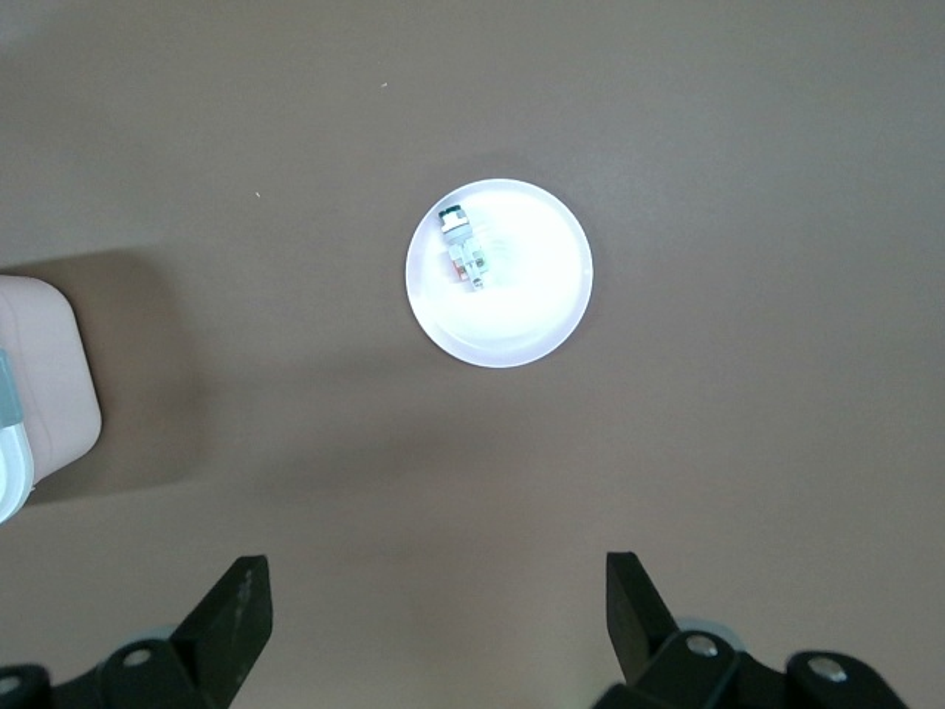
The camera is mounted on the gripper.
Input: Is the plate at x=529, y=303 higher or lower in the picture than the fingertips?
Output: higher
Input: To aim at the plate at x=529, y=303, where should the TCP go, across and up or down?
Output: right: 69 millimeters and up: 65 millimeters
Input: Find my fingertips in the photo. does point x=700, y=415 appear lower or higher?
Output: higher
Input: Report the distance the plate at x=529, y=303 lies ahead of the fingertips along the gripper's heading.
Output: approx. 427 millimeters
